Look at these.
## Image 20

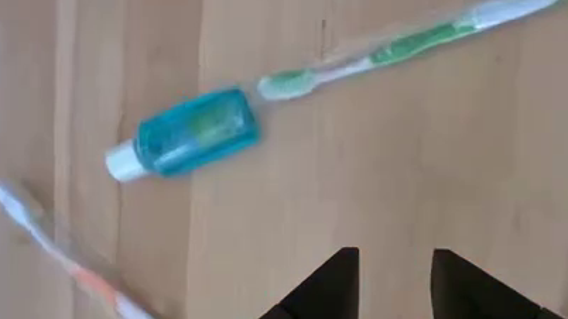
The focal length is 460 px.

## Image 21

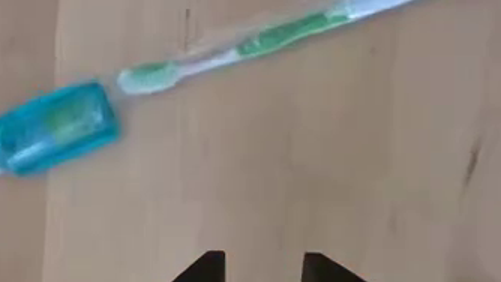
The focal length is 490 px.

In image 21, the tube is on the left.
